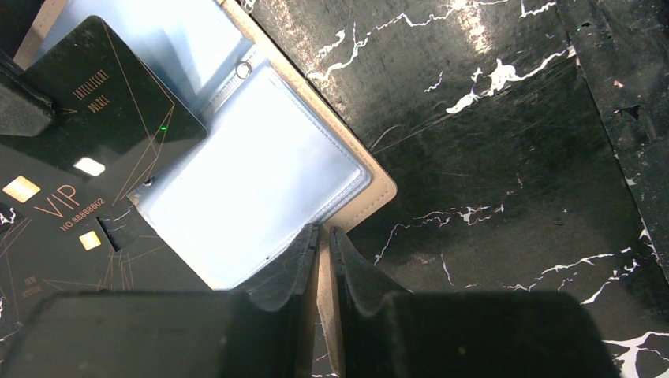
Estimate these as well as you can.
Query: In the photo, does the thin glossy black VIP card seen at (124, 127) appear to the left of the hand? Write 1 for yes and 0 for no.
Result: 1
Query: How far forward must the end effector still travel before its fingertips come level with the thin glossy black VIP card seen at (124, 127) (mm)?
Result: 21
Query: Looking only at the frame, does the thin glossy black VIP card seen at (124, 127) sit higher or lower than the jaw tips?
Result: higher
